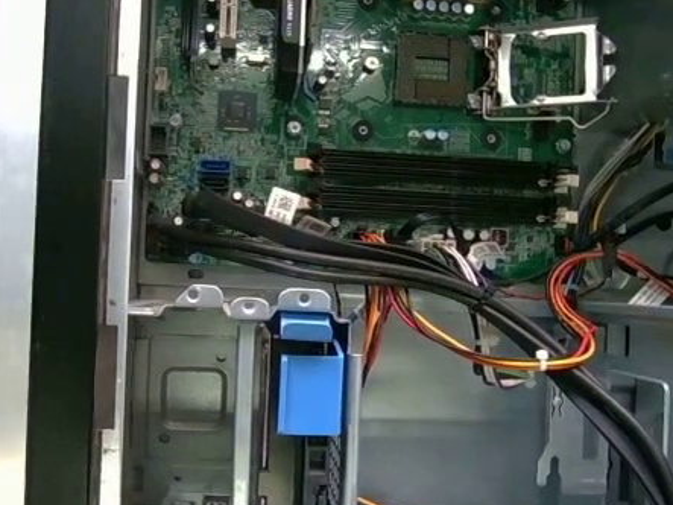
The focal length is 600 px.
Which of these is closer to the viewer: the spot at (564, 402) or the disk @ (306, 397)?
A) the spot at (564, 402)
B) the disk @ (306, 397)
B
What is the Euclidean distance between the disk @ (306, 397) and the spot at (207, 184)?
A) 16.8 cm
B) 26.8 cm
A
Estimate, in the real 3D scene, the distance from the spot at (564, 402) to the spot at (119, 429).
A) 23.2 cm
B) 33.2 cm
A
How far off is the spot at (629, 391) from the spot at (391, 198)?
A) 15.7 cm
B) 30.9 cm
A
